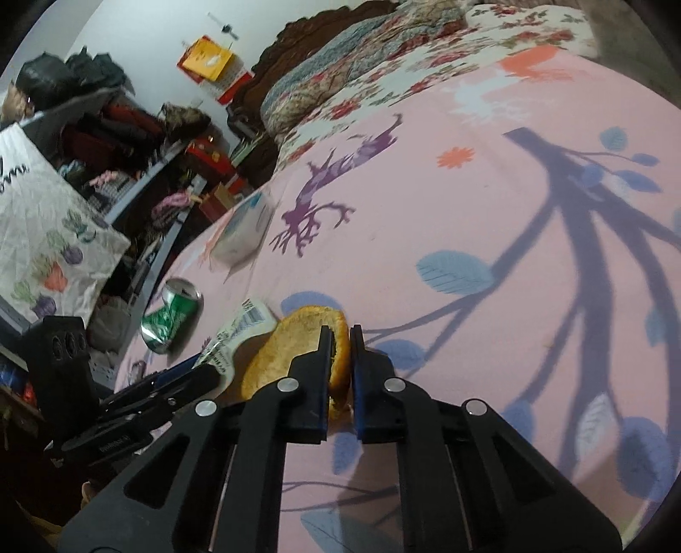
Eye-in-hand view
> What's the distance from my viewpoint to the point at [310, 492]?
Approx. 0.102 m.
> Looking at this photo, is the point at [258, 324] or the point at [496, 209] farther from where the picture was taken?
The point at [258, 324].
> What's the camera depth reading for the point at [434, 188]?
Approx. 0.177 m.
> How far is the point at [354, 172] from where the picture was taken?
Approx. 0.269 m.
> which one closer to camera, the point at [472, 283] or the point at [158, 375]?
The point at [472, 283].
